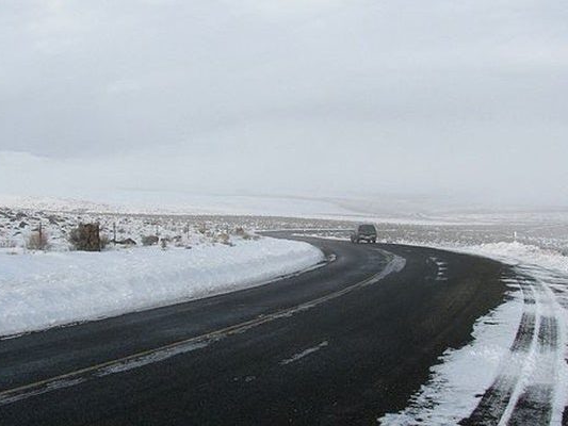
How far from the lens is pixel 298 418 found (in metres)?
5.43

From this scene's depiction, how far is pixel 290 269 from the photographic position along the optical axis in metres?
20.6

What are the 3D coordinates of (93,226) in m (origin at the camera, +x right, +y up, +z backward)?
(-6.70, -0.47, -20.26)

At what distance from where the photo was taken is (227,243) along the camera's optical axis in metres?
26.8

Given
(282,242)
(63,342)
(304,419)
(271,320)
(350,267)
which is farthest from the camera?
(282,242)

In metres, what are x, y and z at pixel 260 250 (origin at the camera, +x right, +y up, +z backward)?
(-0.99, -1.59, -24.46)

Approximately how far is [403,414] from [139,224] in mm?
34256

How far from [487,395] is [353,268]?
1502 centimetres

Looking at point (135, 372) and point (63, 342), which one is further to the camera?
point (63, 342)

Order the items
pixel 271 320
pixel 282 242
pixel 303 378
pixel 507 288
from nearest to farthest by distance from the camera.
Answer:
pixel 303 378 → pixel 271 320 → pixel 507 288 → pixel 282 242

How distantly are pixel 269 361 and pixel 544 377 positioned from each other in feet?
10.8

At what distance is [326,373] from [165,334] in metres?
3.01

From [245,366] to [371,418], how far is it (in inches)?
82.8

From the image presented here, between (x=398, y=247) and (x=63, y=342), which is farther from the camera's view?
(x=398, y=247)

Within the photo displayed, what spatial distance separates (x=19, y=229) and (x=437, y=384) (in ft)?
71.5

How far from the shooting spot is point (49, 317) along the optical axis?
33.5 ft

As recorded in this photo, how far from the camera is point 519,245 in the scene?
36777mm

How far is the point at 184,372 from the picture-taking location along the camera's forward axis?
681 centimetres

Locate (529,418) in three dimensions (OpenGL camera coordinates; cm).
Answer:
(231, -194, -565)

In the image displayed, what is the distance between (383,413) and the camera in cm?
561

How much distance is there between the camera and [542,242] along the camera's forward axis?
60.9 m

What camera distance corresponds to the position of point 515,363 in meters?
7.66

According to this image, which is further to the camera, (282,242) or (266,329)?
(282,242)
